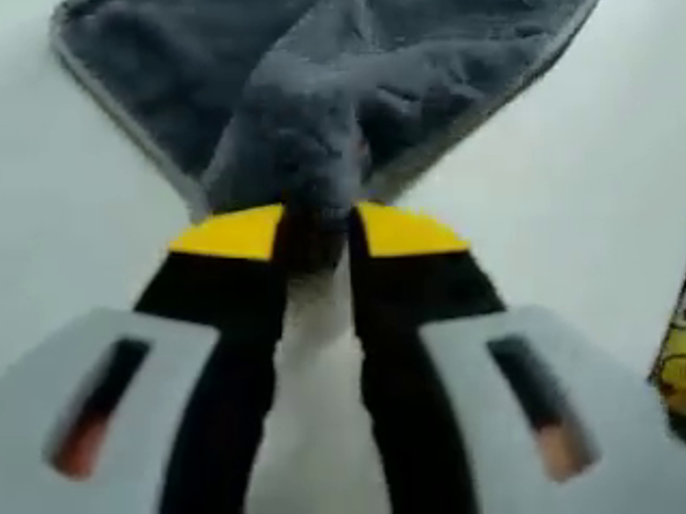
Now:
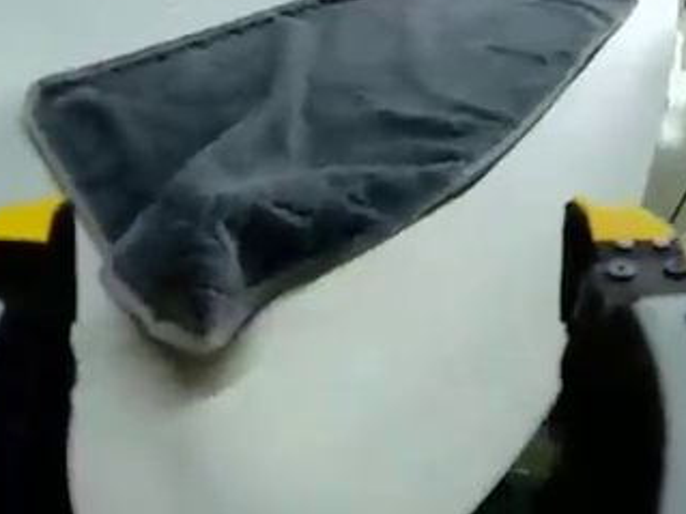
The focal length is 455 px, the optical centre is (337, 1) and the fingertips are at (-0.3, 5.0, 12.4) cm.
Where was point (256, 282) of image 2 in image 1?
[366, 182]
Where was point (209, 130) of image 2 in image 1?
[267, 24]
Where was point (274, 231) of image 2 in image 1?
[382, 121]
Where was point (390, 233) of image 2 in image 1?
[485, 113]
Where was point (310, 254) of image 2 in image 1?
[412, 144]
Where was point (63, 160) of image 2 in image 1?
[107, 84]
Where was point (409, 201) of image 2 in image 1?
[501, 77]
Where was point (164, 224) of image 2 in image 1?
[262, 136]
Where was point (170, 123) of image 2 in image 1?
[220, 24]
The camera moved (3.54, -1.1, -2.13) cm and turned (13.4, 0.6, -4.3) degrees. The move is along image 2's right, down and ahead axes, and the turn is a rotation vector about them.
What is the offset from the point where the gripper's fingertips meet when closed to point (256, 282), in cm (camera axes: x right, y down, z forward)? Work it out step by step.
Match in image 1: (366, 182)
Lens distortion: too large to triangulate
Depth ≈ 16.1 cm
Right of the camera ≈ -3.4 cm
Down from the camera ≈ 11.7 cm
From the fingertips = (right, down, depth) − fingertips = (-3.4, 11.7, 16.1) − (-0.3, 5.0, 12.4) = (-3.1, 6.7, 3.7) cm
Between the fingers? no
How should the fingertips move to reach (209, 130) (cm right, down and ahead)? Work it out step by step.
Match in image 1: (267, 24)
Lens distortion: too large to triangulate
Depth ≈ 28.3 cm
Right of the camera ≈ -8.4 cm
Down from the camera ≈ 8.5 cm
From the fingertips = (right, down, depth) − fingertips = (-8.4, 8.5, 28.3) − (-0.3, 5.0, 12.4) = (-8.1, 3.5, 15.9) cm
Between the fingers? no
